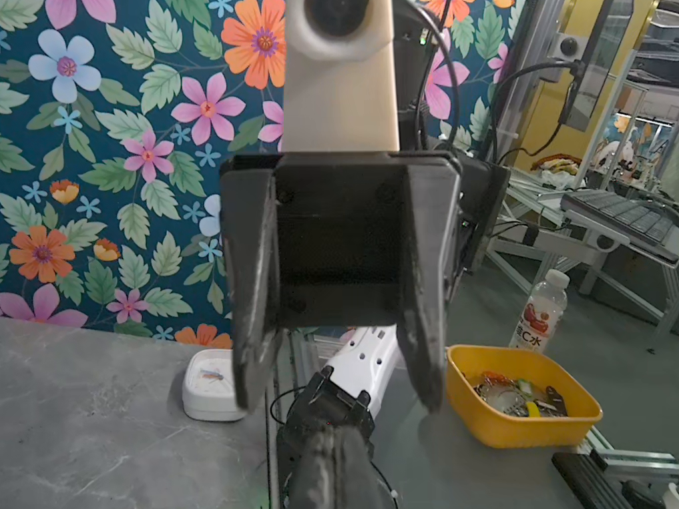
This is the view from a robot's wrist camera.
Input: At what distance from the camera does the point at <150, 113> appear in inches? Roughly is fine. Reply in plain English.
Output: It's 25 inches away.
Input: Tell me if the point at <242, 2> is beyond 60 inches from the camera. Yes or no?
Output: No.
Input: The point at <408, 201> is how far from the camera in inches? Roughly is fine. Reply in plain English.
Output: About 6 inches from the camera.
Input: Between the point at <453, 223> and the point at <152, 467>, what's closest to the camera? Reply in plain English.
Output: the point at <453, 223>
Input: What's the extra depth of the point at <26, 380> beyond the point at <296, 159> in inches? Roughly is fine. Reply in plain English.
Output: Approximately 16 inches.
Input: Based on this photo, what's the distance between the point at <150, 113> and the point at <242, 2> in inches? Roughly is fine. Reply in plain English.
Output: That's roughly 8 inches.
